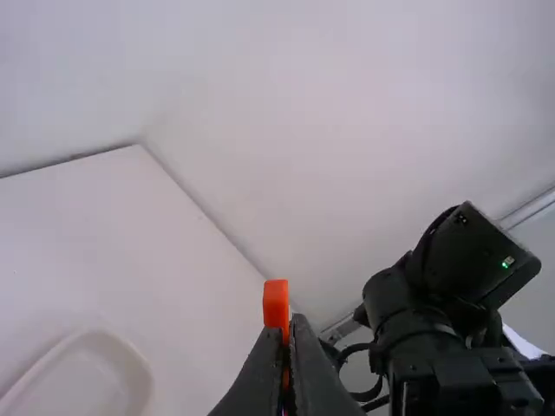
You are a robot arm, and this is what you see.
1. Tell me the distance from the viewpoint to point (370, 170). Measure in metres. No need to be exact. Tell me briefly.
Looks like 0.88 meters.
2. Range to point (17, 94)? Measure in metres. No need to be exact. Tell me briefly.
Roughly 0.43 meters.
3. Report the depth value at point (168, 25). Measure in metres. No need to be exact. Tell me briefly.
0.57 meters, roughly.
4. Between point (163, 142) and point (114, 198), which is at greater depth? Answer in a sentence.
Point (163, 142) sits farther back.
